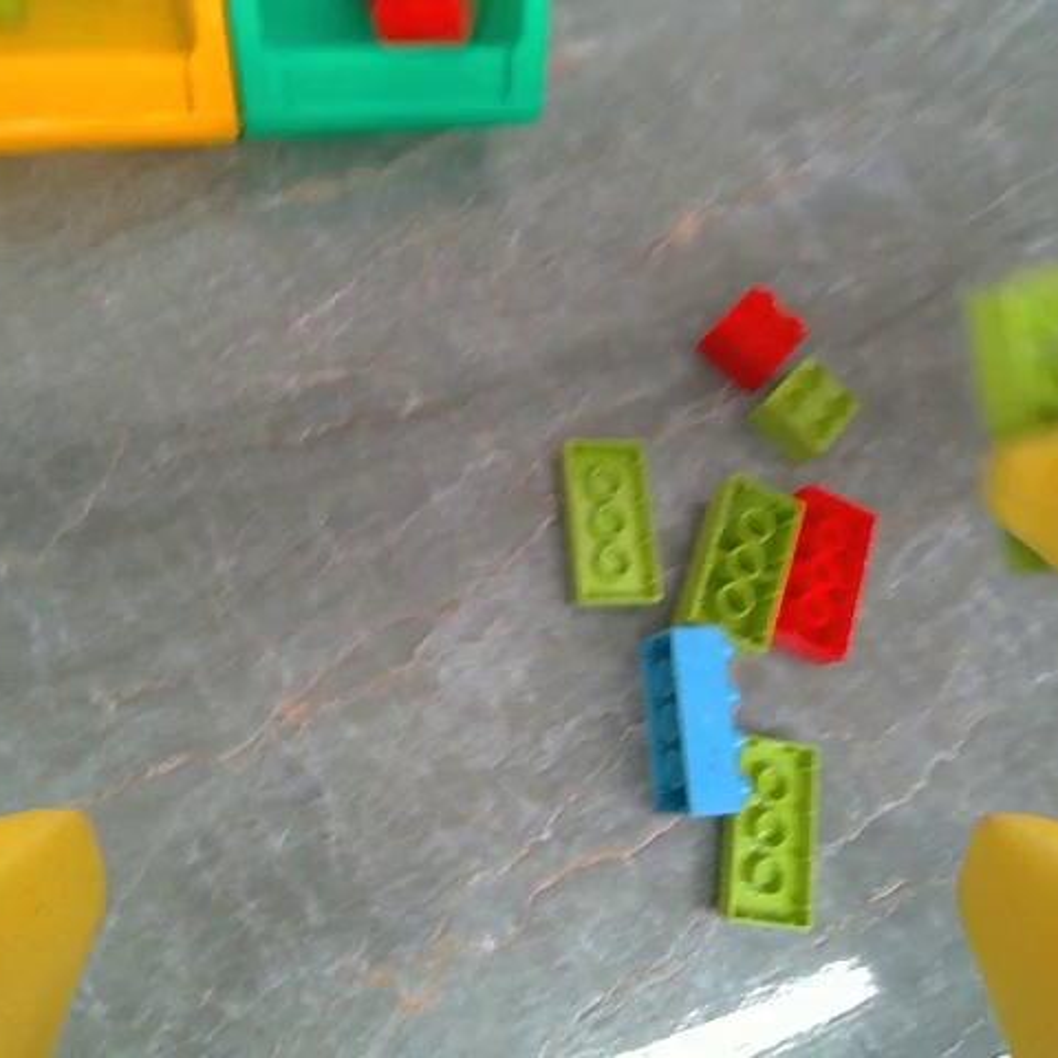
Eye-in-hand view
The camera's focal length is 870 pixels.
<question>How long is the blue lego located at [697, 743]?</question>
<answer>6.4 cm.</answer>
<question>Along whichever side is longest, how long is the long lime green brick located at [772, 838]?</question>
<answer>6.5 cm.</answer>
<question>What's the distance from my viewpoint to the long lime green brick located at [772, 838]?</question>
<answer>31.5 cm.</answer>
